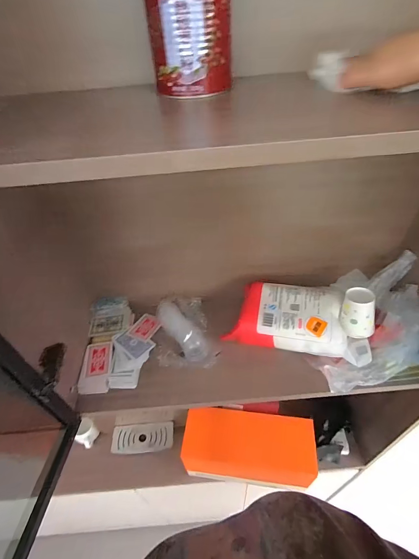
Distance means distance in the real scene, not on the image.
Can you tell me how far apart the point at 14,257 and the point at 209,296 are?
50.2 centimetres

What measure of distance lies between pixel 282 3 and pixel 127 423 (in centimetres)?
109.2

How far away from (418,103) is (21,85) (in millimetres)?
533

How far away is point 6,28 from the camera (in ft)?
1.365

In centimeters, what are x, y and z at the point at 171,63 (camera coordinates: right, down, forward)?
(-4.3, -24.4, 33.2)

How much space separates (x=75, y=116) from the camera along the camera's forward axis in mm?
408

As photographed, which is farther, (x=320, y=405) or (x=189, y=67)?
(x=320, y=405)

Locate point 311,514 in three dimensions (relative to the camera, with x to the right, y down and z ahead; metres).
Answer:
(0.084, 0.194, 0.243)

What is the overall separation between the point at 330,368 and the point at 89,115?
1.935ft

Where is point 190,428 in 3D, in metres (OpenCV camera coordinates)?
(-0.052, 0.415, 0.823)

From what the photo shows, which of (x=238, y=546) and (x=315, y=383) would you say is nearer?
(x=238, y=546)

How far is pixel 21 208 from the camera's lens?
1.548 ft

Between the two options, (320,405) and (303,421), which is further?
(320,405)

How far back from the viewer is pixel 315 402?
0.901m

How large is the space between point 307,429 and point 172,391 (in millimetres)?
432

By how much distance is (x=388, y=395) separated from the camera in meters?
0.892

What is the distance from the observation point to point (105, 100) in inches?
16.85

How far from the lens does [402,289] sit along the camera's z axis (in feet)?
2.002

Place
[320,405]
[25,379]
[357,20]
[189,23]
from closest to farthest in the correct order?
1. [189,23]
2. [25,379]
3. [357,20]
4. [320,405]

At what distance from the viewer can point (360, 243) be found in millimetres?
721

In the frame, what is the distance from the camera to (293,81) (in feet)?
1.417

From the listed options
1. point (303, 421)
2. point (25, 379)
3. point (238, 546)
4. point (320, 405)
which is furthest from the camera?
point (320, 405)

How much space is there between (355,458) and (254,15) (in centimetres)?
116.2
